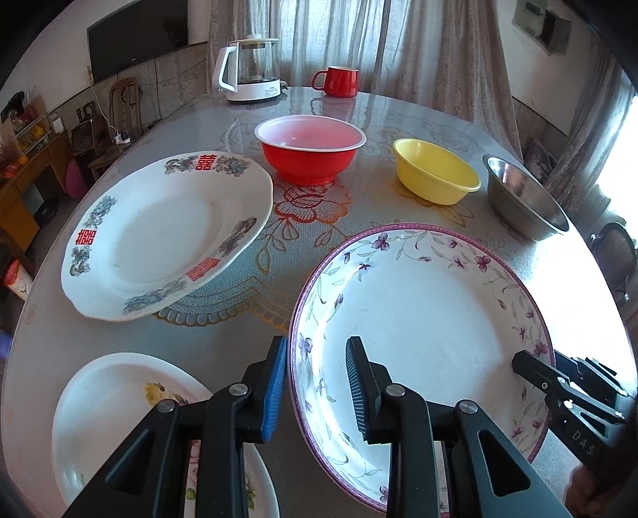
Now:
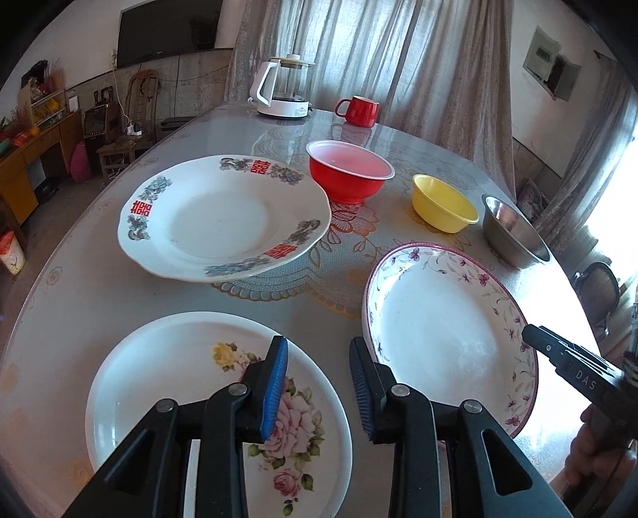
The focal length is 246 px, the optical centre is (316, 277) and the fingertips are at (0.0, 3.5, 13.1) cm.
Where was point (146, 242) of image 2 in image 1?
[86, 276]
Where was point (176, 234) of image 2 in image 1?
[119, 257]
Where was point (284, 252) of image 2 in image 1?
[205, 269]
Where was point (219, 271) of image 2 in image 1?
[136, 305]
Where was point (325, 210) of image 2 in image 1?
[266, 203]
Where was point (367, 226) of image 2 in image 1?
[336, 210]
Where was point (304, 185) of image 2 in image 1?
[249, 174]
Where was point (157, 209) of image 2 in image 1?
[101, 234]
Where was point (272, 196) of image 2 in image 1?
[218, 193]
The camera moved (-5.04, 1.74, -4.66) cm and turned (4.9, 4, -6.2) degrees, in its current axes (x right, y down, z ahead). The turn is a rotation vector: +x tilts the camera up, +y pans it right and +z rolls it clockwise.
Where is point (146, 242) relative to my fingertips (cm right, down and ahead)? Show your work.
Match in image 1: (86, 276)
Lens distortion: too large to triangulate
Depth ≈ 15.9 cm
Right of the camera ≈ -13.5 cm
Down from the camera ≈ -2.8 cm
From the fingertips = (right, down, depth) − fingertips = (-13.5, -2.8, 15.9) − (0.0, 3.5, 13.1) = (-13.5, -6.3, 2.8) cm
Between the fingers? no
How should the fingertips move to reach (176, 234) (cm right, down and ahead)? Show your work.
Match in image 1: (119, 257)
Lens distortion: too large to triangulate
Depth ≈ 19.8 cm
Right of the camera ≈ -13.1 cm
Down from the camera ≈ -4.0 cm
From the fingertips = (right, down, depth) − fingertips = (-13.1, -4.0, 19.8) − (0.0, 3.5, 13.1) = (-13.1, -7.5, 6.7) cm
Between the fingers? no
